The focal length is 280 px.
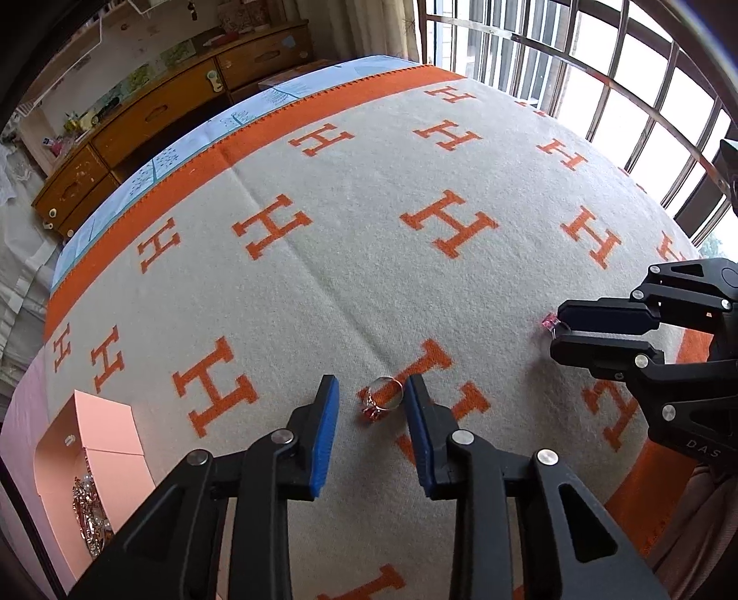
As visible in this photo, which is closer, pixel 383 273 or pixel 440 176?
pixel 383 273

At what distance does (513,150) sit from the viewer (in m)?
0.20

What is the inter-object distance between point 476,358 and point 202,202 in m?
0.24

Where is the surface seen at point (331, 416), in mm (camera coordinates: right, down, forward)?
(-13, 38, 100)

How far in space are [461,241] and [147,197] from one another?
0.33m

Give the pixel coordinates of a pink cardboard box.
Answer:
[99, 466]

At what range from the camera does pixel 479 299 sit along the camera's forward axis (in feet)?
0.47

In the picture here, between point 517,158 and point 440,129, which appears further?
point 440,129

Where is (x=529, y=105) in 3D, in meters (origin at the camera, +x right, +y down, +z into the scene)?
(0.205, -0.262, 0.243)

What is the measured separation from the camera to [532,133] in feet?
0.70

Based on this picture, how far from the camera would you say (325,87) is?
29.1 centimetres

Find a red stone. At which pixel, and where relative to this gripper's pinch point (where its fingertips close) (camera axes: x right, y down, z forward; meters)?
(381, 399), offset (0.007, 0.006, -0.002)

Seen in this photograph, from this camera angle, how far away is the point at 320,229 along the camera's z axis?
17.4cm

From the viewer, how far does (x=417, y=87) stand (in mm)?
265

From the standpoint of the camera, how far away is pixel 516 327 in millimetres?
136

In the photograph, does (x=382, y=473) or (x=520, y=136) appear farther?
(x=520, y=136)

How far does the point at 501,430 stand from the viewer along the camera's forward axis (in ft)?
0.38

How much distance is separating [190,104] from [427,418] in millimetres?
1084

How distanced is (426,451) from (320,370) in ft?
0.24
